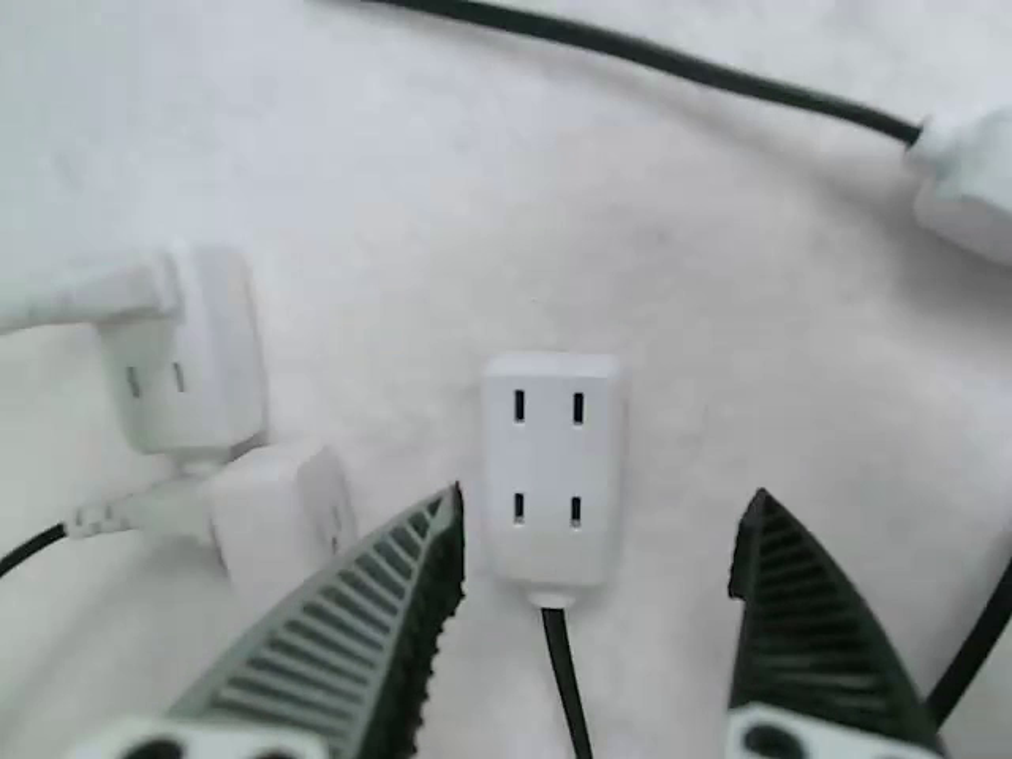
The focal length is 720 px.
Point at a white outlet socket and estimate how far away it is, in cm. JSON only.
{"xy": [552, 468], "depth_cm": 13.9}
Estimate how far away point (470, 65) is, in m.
0.131
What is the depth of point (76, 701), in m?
0.181
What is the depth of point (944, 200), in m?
0.116
